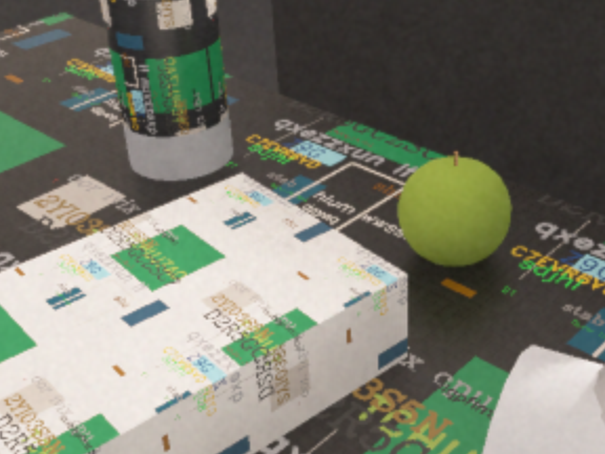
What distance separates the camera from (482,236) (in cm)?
60.0

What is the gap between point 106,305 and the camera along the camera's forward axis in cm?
52.0

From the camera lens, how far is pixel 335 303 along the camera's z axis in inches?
19.97

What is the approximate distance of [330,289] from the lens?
0.519 meters

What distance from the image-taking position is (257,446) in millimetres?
503

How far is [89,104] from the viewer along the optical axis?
0.906 m

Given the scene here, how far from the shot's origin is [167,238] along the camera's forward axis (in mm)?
575

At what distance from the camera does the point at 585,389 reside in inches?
15.03
